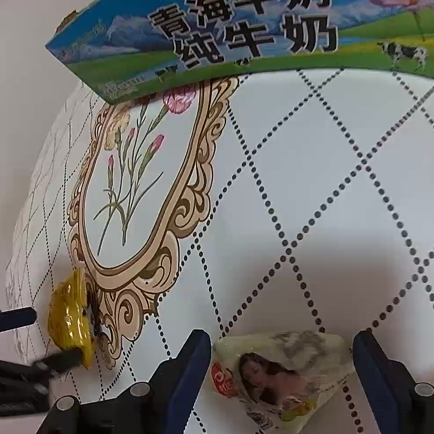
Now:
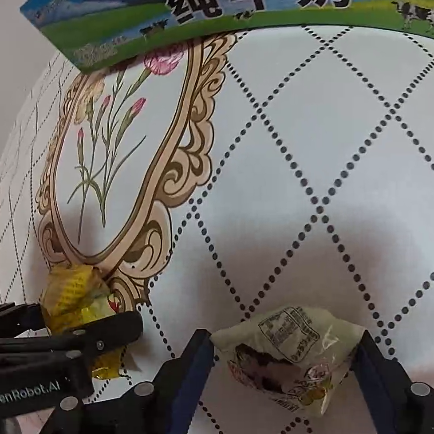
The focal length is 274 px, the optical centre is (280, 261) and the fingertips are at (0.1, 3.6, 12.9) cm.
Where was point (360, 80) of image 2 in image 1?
[339, 131]
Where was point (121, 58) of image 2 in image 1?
[143, 93]
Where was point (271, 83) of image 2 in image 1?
[261, 132]
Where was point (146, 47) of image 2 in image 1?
[163, 86]
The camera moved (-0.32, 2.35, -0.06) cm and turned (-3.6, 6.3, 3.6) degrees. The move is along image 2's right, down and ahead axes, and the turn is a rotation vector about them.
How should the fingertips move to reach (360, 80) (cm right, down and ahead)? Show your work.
In image 1: (339, 131)
Lens distortion: too large to triangulate
Estimated depth: about 11.6 cm
Right of the camera: about 4.2 cm
Down from the camera: about -9.5 cm
Offset = (right, down, depth) - fingertips = (4.2, -9.5, 11.6) - (0.1, 3.6, 12.9) = (4.1, -13.1, -1.3) cm
Is that point where the fingertips would close? no
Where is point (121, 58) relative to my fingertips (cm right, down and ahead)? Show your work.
In image 1: (143, 93)
Lens distortion: too large to triangulate
Estimated depth: about 15.0 cm
Right of the camera: about -13.2 cm
Down from the camera: about -16.9 cm
Offset = (right, down, depth) - fingertips = (-13.2, -16.9, 15.0) - (0.1, 3.6, 12.9) = (-13.3, -20.5, 2.1) cm
Is that point where the fingertips would close? no
